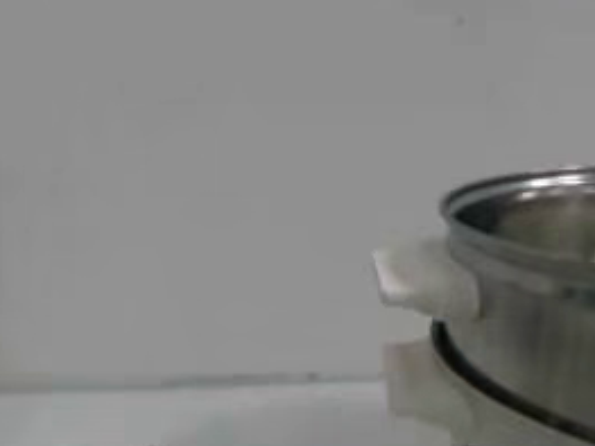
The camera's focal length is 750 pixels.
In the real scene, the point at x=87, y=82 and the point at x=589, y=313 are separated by 51 centimeters, point to point.
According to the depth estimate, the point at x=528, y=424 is 31 centimeters from the camera.
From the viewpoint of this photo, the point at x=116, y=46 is 67 centimeters away.
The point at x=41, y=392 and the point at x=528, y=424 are 55 centimeters apart.
